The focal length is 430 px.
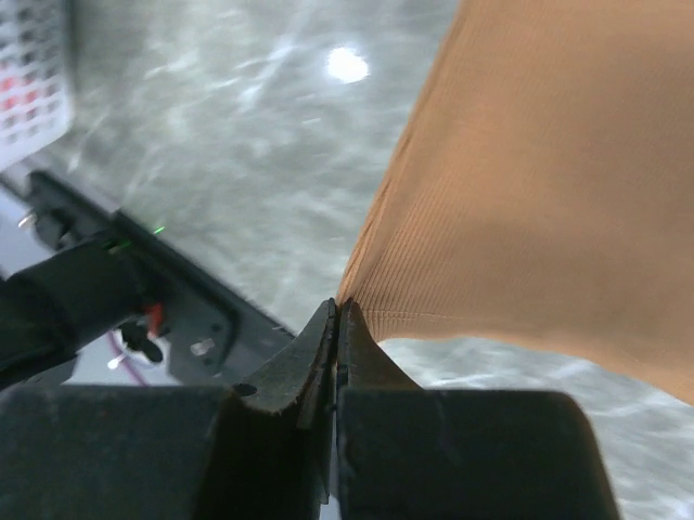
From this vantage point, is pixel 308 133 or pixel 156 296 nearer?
pixel 308 133

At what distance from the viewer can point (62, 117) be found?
0.26 m

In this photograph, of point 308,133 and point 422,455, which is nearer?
point 422,455

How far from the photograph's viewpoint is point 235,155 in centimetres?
23.1

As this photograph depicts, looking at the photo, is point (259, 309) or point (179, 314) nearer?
point (259, 309)

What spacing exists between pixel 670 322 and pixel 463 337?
0.284 feet

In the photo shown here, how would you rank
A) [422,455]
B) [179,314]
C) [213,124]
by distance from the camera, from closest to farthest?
[422,455] → [213,124] → [179,314]

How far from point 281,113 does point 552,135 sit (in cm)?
12.2

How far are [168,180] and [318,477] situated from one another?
0.787ft

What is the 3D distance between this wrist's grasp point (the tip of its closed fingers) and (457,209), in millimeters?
63

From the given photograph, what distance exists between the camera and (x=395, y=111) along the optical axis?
0.18 m

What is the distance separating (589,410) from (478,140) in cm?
13.9

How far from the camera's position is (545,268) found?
17.4 cm

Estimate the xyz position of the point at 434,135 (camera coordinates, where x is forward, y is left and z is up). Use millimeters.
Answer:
(168, -31, 48)

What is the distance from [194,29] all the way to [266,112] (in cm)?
5.4

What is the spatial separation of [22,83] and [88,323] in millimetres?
142

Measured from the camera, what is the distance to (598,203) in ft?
0.52

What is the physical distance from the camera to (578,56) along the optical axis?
0.14m

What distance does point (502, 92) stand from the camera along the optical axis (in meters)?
0.16

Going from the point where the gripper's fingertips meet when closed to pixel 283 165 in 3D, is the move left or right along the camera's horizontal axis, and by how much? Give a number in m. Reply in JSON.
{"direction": "left", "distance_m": 0.032}

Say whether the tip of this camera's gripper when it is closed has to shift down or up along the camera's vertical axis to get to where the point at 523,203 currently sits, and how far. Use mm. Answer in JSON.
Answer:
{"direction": "up", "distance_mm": 40}

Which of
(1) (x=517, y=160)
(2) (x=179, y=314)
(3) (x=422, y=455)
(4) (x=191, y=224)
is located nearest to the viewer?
(3) (x=422, y=455)

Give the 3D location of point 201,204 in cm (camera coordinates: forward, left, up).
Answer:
(26.0, 9.5, 3.3)

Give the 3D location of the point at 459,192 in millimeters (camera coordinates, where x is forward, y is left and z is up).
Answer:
(170, -41, 26)

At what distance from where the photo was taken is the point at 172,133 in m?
0.25

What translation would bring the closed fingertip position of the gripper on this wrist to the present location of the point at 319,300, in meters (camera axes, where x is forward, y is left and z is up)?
(0.101, 0.016, -0.007)

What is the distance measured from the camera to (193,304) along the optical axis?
0.952ft
